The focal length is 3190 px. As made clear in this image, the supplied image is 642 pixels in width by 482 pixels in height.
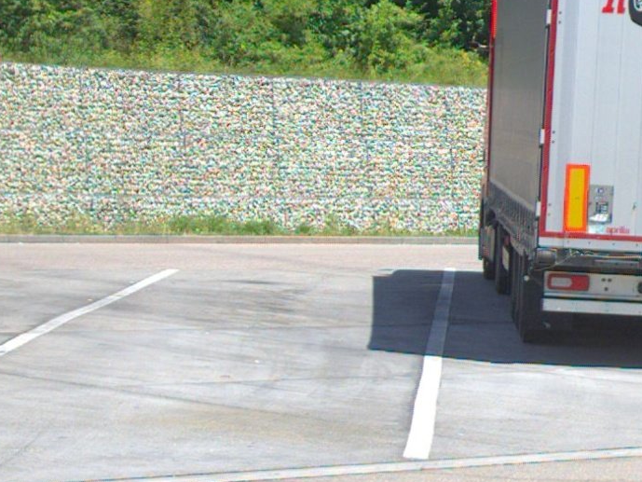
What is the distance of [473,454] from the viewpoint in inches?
769

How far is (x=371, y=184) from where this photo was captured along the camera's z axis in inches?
2132

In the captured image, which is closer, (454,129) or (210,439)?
(210,439)

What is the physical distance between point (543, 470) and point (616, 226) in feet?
26.9

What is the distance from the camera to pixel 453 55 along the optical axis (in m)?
58.6

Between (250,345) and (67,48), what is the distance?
2520 cm

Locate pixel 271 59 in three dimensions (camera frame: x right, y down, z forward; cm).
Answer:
(-86, -316, 5591)

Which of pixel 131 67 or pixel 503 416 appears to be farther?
pixel 131 67

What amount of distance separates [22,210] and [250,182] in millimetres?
4671

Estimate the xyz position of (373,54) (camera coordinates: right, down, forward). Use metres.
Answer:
(0.94, -3.33, 57.48)

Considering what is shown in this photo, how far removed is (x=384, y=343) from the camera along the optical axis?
2834 cm

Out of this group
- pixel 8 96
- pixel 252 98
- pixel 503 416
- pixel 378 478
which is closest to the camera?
pixel 378 478

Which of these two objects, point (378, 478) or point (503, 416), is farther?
point (503, 416)

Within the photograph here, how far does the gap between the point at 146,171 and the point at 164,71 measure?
1.72 meters

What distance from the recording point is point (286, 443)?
1960 centimetres

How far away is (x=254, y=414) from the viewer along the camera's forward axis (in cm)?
2146

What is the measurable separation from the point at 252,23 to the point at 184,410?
34.5 m

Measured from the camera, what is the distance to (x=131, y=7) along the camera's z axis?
55.3m

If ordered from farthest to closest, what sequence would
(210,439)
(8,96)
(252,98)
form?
(252,98) > (8,96) > (210,439)

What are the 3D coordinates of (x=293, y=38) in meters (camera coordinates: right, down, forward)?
(-0.49, -3.51, 55.86)

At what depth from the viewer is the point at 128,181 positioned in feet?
167

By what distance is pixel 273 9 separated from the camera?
56.3 meters

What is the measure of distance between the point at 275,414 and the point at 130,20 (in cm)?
3253
